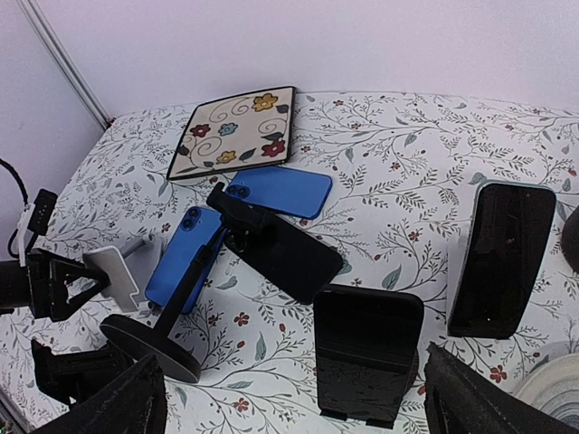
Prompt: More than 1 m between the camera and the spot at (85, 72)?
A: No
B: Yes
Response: A

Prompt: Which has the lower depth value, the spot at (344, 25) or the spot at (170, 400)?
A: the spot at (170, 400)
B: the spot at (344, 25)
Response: A

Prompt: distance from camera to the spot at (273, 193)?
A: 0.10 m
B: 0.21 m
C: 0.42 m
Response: C

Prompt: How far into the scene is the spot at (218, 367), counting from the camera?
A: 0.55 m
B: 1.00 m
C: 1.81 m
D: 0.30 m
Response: D

